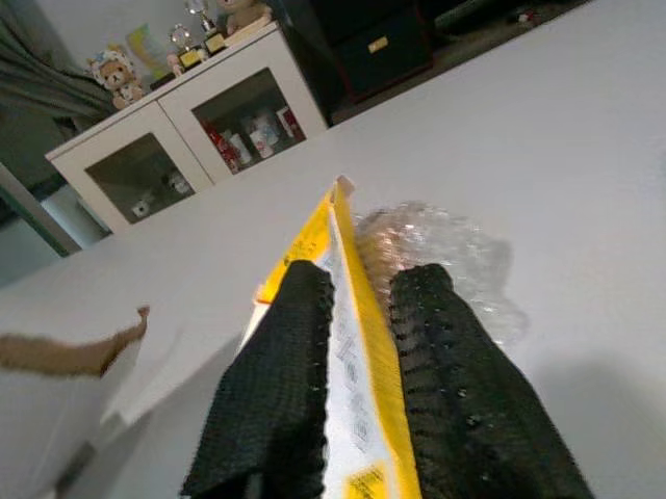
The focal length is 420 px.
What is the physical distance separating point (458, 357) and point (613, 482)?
118 mm

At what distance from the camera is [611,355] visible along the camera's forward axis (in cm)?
17.2

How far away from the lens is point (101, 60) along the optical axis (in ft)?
4.27

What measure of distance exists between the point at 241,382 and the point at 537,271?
0.660 feet

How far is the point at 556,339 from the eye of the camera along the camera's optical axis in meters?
0.19

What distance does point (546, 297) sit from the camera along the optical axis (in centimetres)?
20.8

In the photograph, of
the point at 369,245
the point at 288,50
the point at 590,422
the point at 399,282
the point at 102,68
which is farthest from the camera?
the point at 102,68

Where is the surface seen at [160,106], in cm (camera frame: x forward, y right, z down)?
(106.9, -43.9, -34.8)

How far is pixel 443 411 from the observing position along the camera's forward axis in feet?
0.21

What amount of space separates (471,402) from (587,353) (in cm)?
14.6

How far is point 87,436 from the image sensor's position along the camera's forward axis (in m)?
0.28

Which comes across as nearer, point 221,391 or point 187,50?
point 221,391

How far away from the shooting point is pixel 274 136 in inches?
44.74

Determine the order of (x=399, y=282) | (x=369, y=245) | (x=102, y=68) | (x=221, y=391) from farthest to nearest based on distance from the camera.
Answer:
(x=102, y=68), (x=369, y=245), (x=399, y=282), (x=221, y=391)

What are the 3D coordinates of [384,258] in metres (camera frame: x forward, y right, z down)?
(0.197, 0.024, 0.007)

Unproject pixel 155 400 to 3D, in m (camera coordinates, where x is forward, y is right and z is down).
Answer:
(0.286, -0.121, 0.107)

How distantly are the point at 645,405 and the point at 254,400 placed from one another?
0.16 metres

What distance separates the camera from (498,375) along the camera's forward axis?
2.55 inches

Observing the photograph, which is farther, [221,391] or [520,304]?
[520,304]

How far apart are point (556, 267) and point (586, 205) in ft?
0.18

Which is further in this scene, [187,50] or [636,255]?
[187,50]

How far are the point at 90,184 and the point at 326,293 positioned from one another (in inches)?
52.40

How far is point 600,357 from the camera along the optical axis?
6.83 inches
